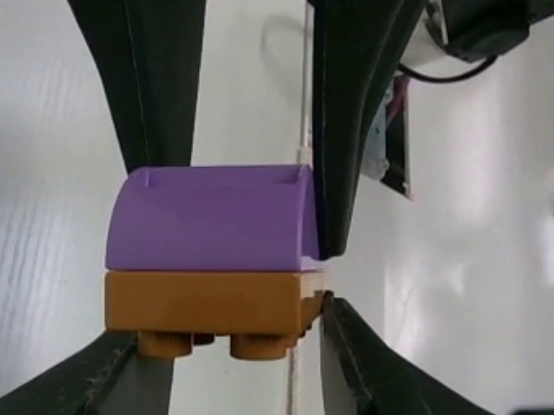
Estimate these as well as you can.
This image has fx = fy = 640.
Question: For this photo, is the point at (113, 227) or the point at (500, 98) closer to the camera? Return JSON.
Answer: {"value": "point at (113, 227)"}

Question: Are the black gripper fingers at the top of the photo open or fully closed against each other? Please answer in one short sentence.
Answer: The fingers are open, with a gap between them.

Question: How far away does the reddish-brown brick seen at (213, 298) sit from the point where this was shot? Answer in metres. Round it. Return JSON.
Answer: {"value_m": 0.10}

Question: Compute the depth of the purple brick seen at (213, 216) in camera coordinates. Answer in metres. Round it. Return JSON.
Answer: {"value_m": 0.10}

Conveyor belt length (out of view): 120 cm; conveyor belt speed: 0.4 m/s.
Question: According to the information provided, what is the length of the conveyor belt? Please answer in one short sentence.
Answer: The conveyor belt is 120 cm long.

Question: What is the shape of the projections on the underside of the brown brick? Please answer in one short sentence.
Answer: The projections are cylindrical.

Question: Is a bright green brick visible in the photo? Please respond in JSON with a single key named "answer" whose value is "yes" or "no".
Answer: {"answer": "no"}

